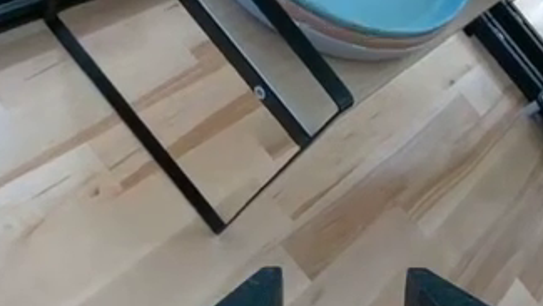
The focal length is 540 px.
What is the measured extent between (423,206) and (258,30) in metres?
0.27

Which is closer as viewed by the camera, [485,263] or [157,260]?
[157,260]

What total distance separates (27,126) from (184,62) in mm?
131

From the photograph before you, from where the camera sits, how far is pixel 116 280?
34.9cm

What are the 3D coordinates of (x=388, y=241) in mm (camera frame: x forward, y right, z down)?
(451, 100, 75)

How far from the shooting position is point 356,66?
12.19 inches

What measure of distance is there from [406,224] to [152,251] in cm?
22.3

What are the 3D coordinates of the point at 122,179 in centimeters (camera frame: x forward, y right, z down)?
(38.2, -10.3, 1.9)

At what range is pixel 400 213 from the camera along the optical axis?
470mm

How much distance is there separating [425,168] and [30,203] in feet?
1.11

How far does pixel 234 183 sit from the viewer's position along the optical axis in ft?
1.37

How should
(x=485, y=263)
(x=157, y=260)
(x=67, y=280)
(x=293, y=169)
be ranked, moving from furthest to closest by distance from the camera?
(x=485, y=263) > (x=293, y=169) > (x=157, y=260) > (x=67, y=280)

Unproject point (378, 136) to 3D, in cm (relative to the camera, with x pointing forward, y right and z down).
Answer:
(49.8, 9.9, -1.5)

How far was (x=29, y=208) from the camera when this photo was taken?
13.73 inches

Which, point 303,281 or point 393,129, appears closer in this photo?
point 303,281

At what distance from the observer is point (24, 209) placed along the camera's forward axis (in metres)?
0.35

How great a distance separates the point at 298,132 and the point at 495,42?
0.44 metres

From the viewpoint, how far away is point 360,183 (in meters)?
0.47

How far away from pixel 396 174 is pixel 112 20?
0.889ft

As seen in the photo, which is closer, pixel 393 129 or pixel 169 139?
pixel 169 139

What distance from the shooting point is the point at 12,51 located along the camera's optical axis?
392 millimetres

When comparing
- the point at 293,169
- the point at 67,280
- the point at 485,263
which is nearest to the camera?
the point at 67,280

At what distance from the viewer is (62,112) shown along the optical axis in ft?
1.27
